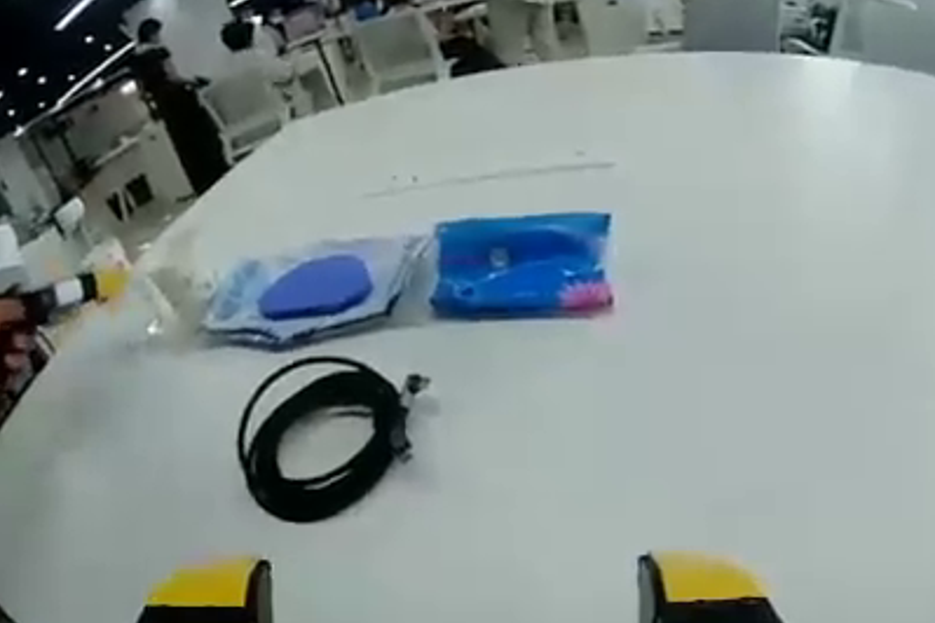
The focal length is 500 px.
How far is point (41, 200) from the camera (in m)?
3.823
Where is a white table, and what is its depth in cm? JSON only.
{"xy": [819, 317], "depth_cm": 25.9}
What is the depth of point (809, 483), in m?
0.190
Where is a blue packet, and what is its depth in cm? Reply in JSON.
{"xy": [523, 263], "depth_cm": 35.0}
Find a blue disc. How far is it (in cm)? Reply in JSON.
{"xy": [308, 291], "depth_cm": 41.2}
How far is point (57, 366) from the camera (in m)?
0.520
